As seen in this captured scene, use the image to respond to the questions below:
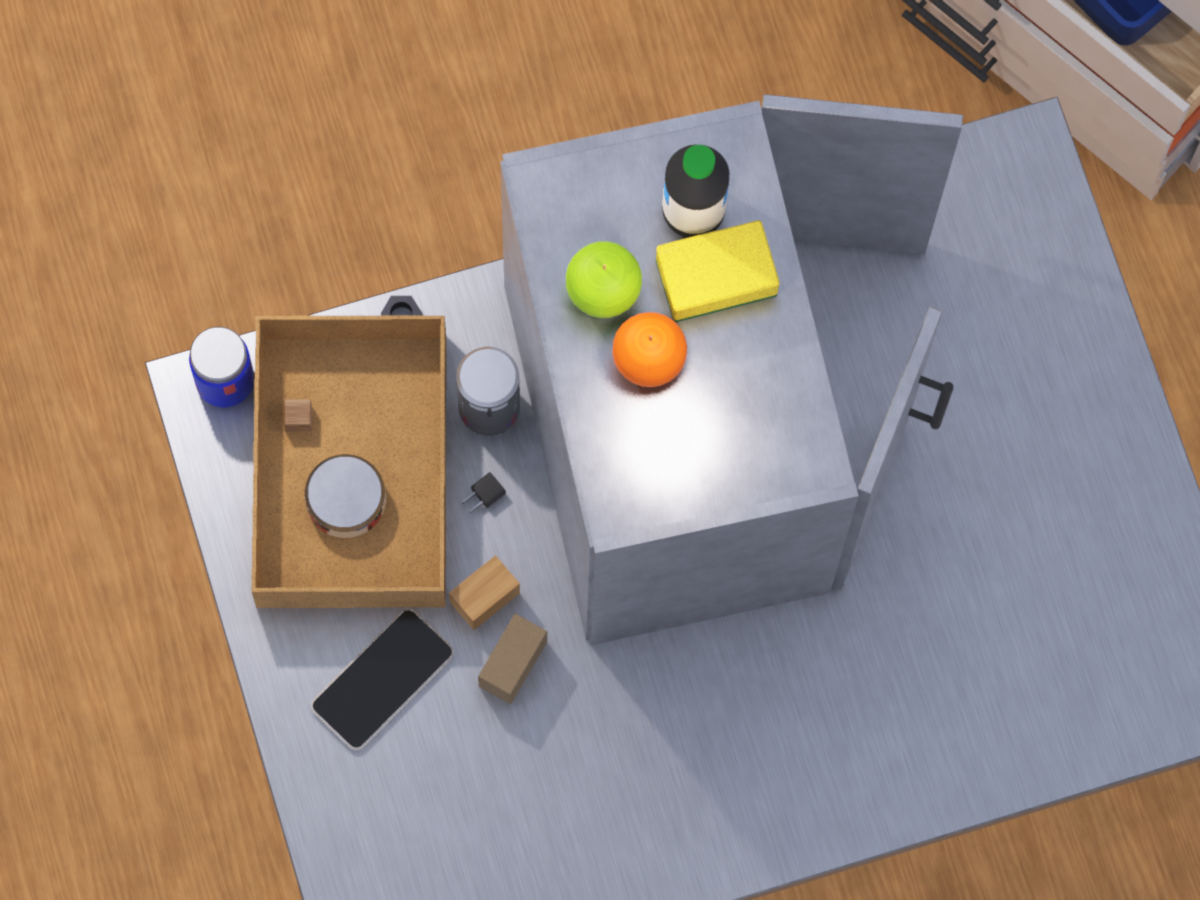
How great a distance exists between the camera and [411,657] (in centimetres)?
427.0

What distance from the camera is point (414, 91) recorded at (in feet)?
17.589

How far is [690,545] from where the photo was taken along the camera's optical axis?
395.0 centimetres

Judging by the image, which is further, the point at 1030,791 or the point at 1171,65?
the point at 1171,65

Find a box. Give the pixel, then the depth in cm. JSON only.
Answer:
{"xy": [512, 658], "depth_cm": 422.6}

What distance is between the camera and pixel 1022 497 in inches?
170.62

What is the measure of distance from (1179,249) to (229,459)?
154.1 cm

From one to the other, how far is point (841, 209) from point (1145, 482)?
0.440 m

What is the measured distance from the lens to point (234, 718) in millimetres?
5135

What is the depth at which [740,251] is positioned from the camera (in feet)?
12.902

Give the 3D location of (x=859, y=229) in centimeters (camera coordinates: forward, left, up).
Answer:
(434.4, -27.8, 23.6)

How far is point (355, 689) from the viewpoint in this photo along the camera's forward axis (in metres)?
4.260

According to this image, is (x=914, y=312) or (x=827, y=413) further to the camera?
(x=914, y=312)

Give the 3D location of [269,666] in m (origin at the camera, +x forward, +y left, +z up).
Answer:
(4.274, 0.348, -0.228)

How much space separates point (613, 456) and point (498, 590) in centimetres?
38.3

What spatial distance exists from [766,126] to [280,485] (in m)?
0.674

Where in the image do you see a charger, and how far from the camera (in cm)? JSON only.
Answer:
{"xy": [486, 491], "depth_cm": 431.1}

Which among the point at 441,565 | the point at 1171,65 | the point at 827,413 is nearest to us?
the point at 827,413

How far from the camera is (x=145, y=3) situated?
5389mm
